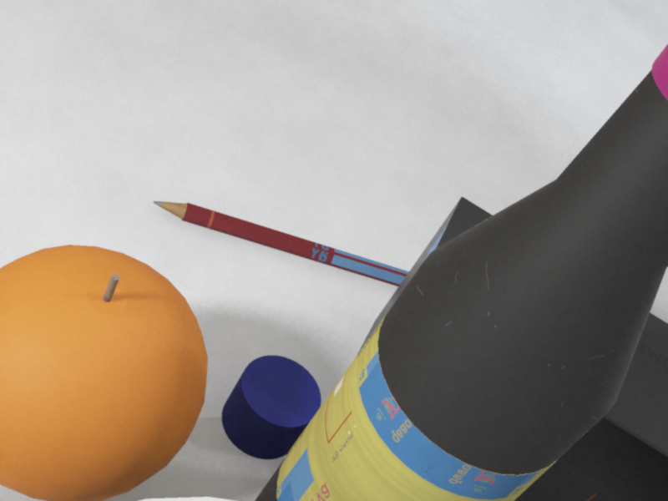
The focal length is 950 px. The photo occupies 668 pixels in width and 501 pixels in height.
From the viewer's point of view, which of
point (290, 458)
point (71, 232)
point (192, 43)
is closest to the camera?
point (290, 458)

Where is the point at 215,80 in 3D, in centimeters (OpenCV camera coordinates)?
(-6.2, -8.9, 50.0)

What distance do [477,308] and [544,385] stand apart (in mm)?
23

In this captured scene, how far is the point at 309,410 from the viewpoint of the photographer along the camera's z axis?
13.71 inches

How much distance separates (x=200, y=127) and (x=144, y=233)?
0.275 feet

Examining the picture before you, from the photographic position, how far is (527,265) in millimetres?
215

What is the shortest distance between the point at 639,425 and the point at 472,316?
13.3 centimetres

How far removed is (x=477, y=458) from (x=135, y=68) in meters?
0.314

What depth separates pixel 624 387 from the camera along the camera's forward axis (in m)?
0.335

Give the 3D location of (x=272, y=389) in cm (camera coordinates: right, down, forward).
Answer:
(-2.2, 5.1, 34.8)

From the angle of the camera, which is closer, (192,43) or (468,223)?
(468,223)

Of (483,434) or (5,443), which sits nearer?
(483,434)

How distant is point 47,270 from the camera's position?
0.281 m

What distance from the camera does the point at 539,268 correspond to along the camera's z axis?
0.213m

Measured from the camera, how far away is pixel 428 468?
0.795ft

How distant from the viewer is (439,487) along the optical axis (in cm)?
24.5

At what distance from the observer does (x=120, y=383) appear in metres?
0.268
